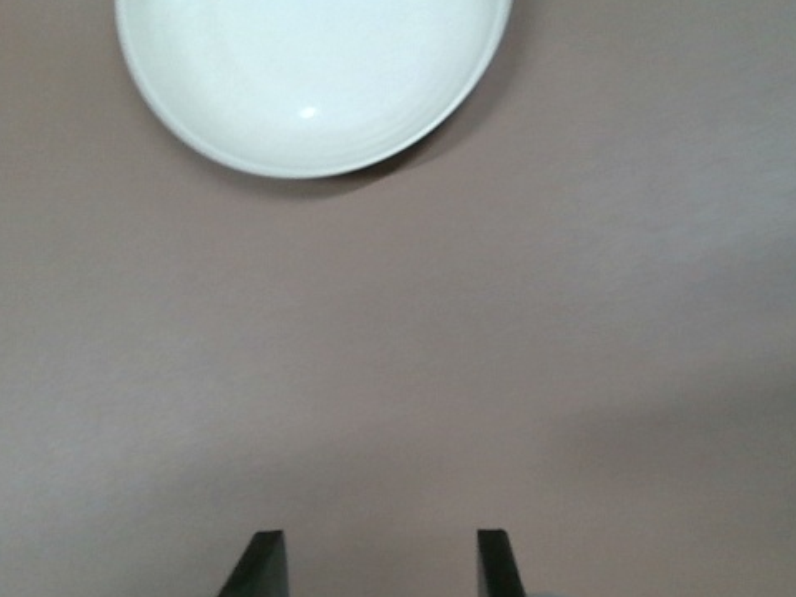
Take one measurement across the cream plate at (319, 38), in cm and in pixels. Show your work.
Real size ≈ 18.8 cm
Edges: (121, 51), (495, 51)
Size in the image = 495 - 121 = 374 px
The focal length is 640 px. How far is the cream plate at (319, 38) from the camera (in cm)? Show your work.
Depth = focal length × real size / size in the image = 640 × 18.8 / 374 = 32.2 cm
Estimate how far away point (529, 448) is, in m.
0.325
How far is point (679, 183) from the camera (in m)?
0.322
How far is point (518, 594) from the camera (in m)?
0.125
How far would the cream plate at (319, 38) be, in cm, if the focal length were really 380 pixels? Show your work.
Depth = focal length × real size / size in the image = 380 × 18.8 / 374 = 19.1 cm
